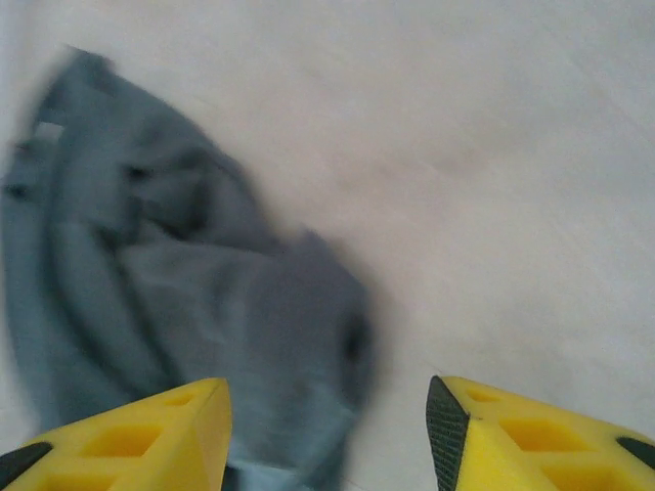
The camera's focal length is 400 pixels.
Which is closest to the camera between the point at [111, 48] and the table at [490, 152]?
The table at [490, 152], I think.
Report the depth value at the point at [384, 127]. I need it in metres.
That's 0.261 metres.
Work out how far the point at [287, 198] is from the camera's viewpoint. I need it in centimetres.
Roughly 28.5 centimetres.
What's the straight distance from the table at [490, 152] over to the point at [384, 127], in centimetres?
6.9 centimetres or so.
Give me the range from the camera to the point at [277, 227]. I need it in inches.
11.2 inches, roughly.
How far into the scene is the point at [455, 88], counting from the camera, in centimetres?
Around 24.4 centimetres.
